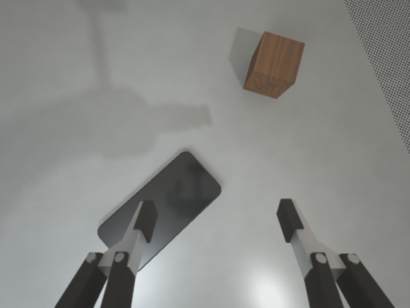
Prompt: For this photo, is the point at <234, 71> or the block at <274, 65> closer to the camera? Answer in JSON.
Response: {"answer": "block at <274, 65>"}

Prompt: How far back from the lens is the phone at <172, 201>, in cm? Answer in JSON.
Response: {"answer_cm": 22.7}

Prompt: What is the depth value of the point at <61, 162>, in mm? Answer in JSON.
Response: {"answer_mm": 233}

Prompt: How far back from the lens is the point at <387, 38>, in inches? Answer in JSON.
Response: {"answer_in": 44.3}

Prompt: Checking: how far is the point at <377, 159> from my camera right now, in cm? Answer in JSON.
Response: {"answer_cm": 25.1}

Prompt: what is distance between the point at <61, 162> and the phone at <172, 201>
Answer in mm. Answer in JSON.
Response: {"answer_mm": 151}

